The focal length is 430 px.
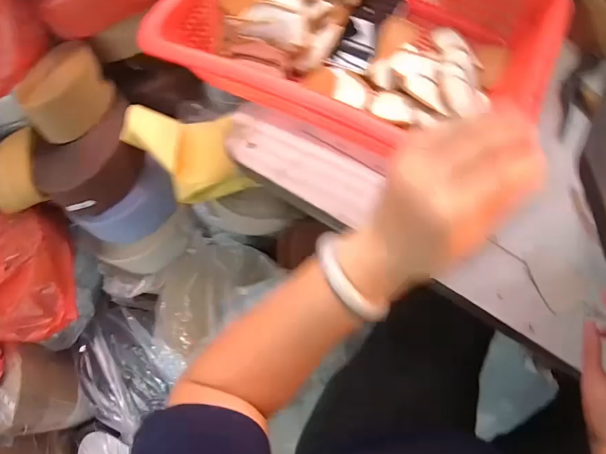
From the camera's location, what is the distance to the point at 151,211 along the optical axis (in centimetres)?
76.8

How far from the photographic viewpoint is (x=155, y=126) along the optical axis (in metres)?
0.629

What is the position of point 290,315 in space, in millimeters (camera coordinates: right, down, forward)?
(-10, 67, 319)

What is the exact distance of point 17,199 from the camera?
2.298 feet

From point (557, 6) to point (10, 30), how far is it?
2.750ft

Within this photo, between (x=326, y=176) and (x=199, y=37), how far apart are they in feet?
0.763

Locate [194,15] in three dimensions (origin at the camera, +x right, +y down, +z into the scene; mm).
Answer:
(-133, -252, 451)

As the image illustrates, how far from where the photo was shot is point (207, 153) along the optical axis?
2.102 ft

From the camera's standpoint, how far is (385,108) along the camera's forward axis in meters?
0.453

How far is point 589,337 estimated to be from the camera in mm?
323

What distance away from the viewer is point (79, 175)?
2.252ft

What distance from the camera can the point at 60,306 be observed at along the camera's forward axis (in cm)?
78.2

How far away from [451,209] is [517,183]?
0.055 meters

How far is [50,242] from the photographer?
30.48 inches

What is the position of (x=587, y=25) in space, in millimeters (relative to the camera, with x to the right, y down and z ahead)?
(385, -288, 441)
